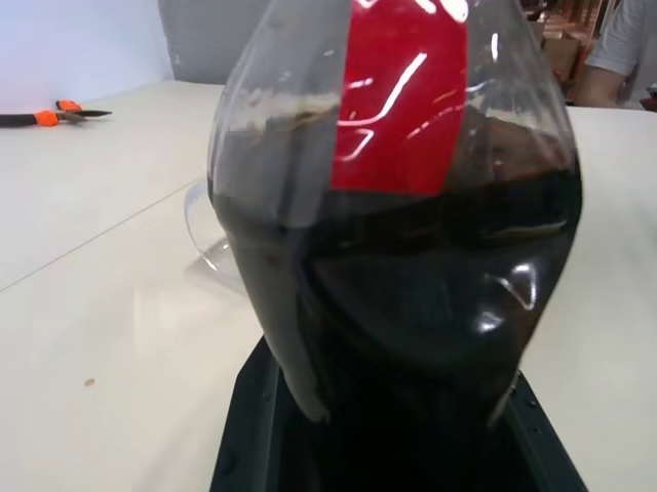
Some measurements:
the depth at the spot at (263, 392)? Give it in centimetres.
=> approximately 6.7 cm
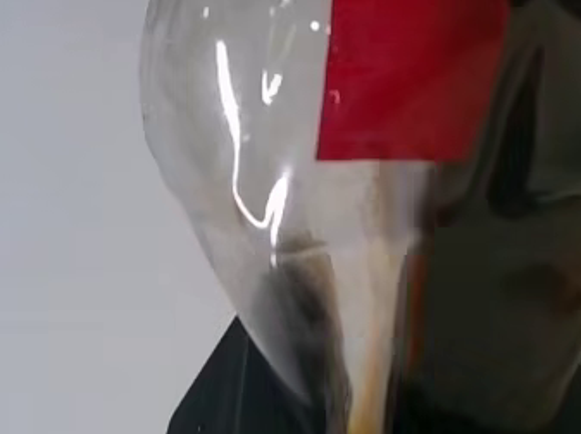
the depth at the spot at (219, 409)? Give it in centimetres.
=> approximately 6.9 cm
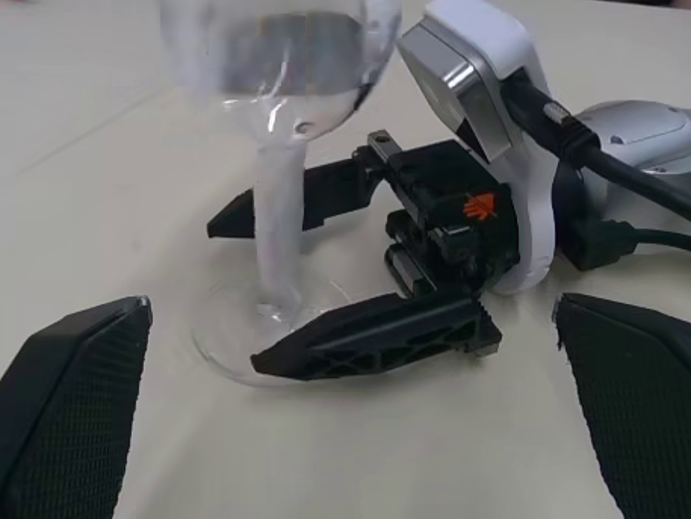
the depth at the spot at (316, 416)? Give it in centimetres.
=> approximately 22.9 cm
